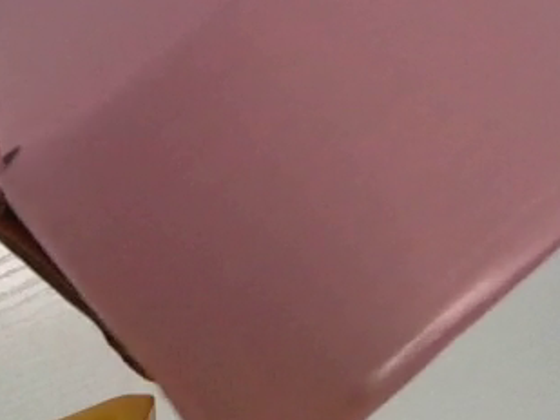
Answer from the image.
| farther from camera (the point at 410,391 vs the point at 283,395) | the point at 410,391 |
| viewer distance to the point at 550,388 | 311 millimetres |
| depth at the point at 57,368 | 188 millimetres |
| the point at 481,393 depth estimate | 289 millimetres |
